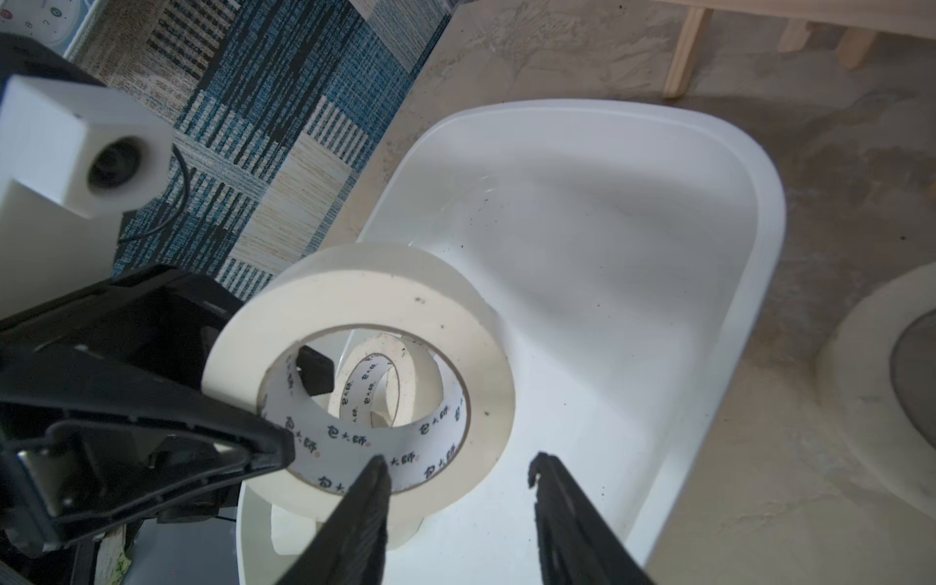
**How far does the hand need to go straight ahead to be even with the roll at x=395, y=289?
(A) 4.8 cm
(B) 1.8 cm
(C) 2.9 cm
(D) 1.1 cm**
C

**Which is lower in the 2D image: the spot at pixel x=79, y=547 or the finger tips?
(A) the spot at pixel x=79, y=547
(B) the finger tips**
A

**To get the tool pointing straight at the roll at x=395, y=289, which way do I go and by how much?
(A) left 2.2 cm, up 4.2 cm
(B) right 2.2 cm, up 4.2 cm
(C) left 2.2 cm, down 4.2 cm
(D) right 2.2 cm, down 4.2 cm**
A

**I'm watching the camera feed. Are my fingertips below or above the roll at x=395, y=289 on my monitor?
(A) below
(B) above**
A

